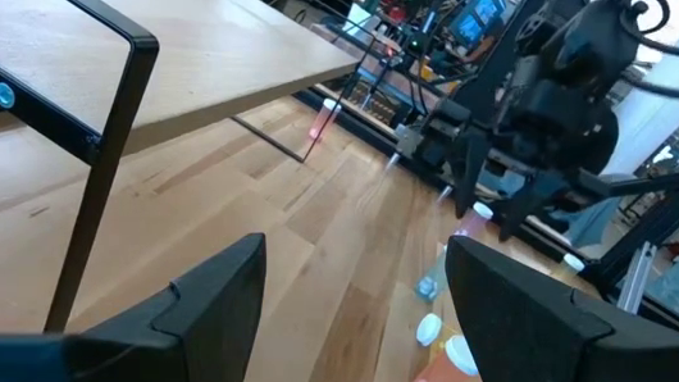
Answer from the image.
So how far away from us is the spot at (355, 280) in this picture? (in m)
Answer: 0.393m.
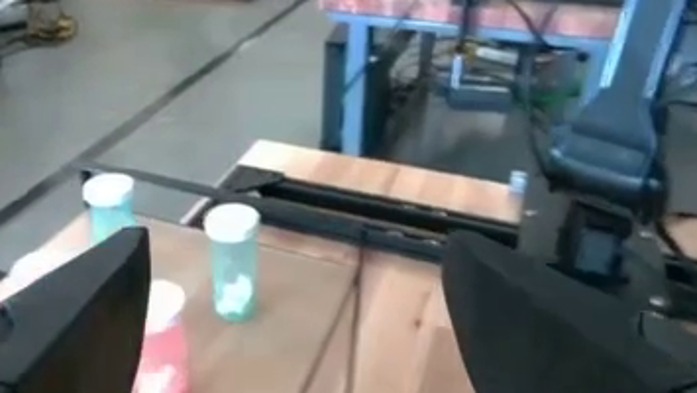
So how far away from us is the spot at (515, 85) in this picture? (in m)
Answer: 2.680m.
